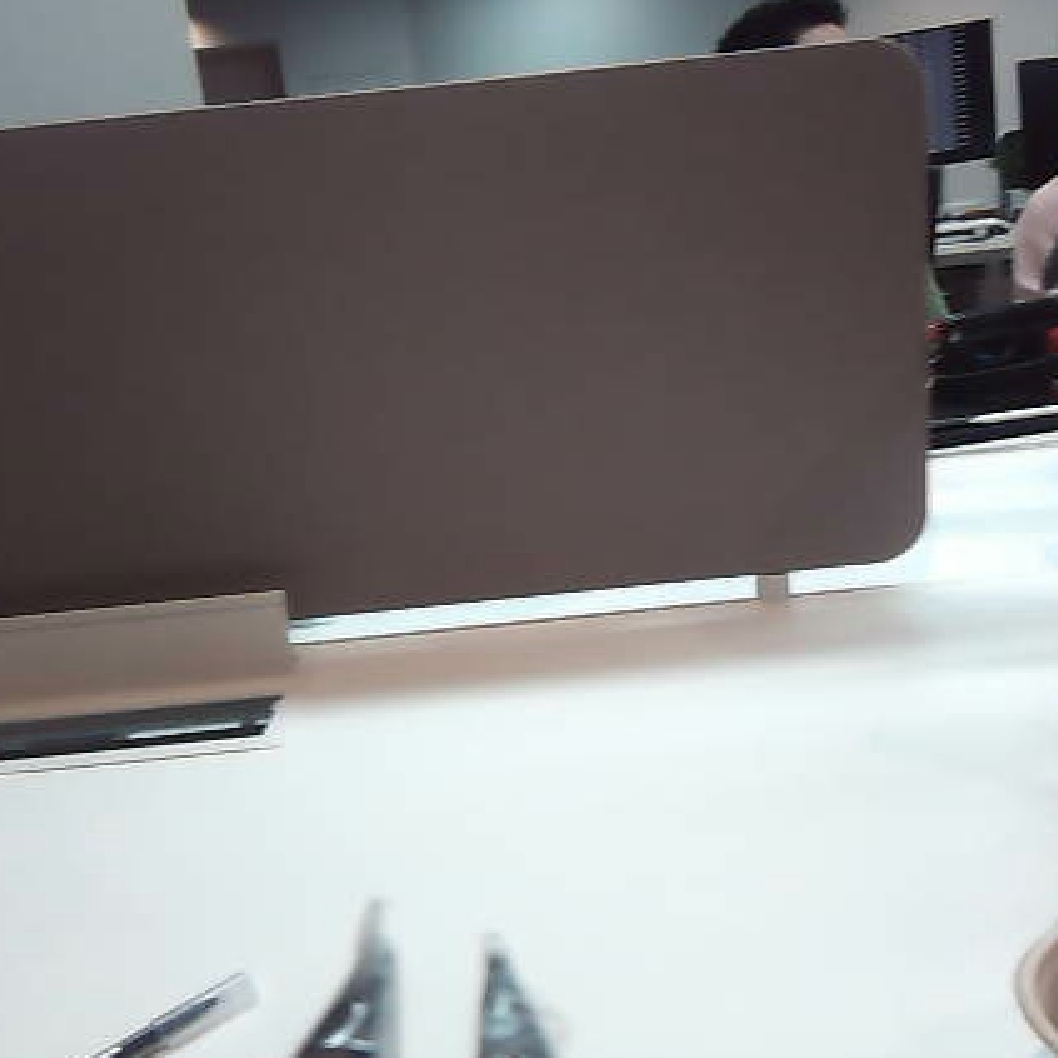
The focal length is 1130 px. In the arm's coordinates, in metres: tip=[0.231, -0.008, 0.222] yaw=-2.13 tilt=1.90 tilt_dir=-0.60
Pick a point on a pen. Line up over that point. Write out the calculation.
Pen: at (106, 1056)
Where the gripper would land: below the picture
Gap right in the picture ~ -0.164 m
Gap up in the picture ~ 0.255 m
Picture right, in the arm's axes = (cos(yaw), sin(yaw)) = (cos(-2.13), sin(-2.13)) = (-0.531, -0.848)
Picture up, in the arm's axes = (-sin(yaw), cos(yaw)) = (0.848, -0.531)
Move = gap right * picture right + gap up * picture up = -0.164 * (-0.531, -0.848) + 0.255 * (0.848, -0.531) = (0.303, 0.004) m
Goal = tip + move = (0.231, -0.008) + (0.303, 0.004) = (0.534, -0.004) m
Length of the move = sqrt(0.303**2 + 0.004**2) = 0.303 m
Already lined up (within 0.02 m)? 0.303 >= 0.02, so no
